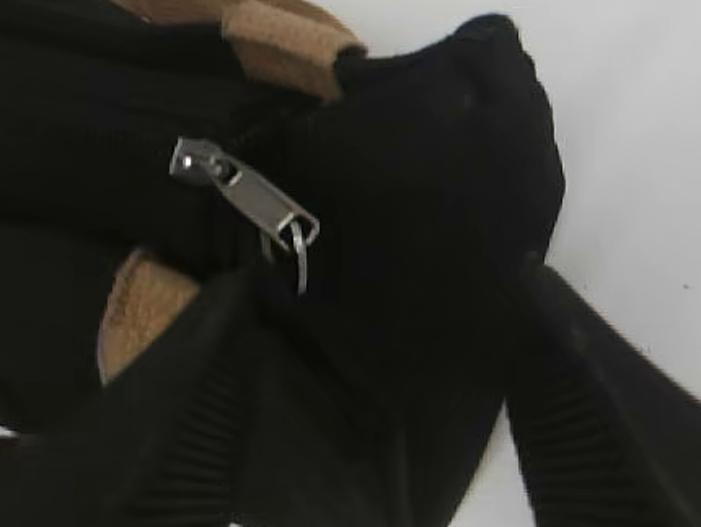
> my fingertips and the bag at (193, 345), less than 7.3 cm apart? Return a boolean.
true
